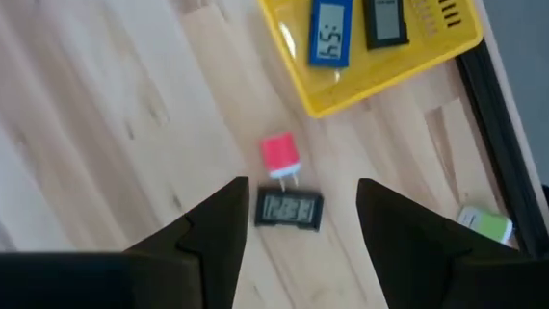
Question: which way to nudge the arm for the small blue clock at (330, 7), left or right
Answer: Right.

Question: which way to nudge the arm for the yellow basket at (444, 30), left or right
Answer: Right.

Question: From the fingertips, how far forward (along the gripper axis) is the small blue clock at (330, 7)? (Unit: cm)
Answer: ~19.5 cm.

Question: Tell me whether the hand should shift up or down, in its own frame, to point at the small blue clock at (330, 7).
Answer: Up.

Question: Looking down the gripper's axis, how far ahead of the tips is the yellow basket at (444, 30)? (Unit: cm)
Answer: ~18.8 cm.

